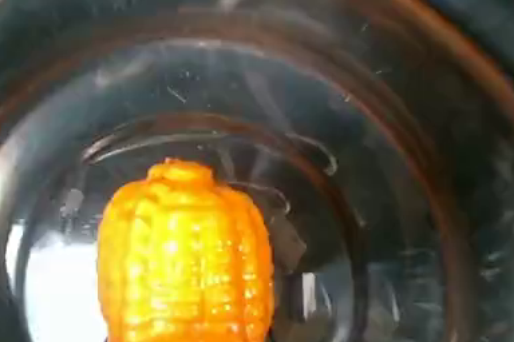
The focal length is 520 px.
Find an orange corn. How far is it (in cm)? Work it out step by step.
Position in the image: (186, 299)
Endpoints: (107, 323), (268, 323)
Size in pixels = 268 − 107 = 161 px
Physical size ≈ 3.7 cm
Depth = focal length × physical size ÷ size in pixels = 520 × 3.7 ÷ 161 = 12.0 cm
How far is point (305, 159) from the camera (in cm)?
19.2
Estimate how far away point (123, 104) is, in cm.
19.0
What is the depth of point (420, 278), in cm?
19.0
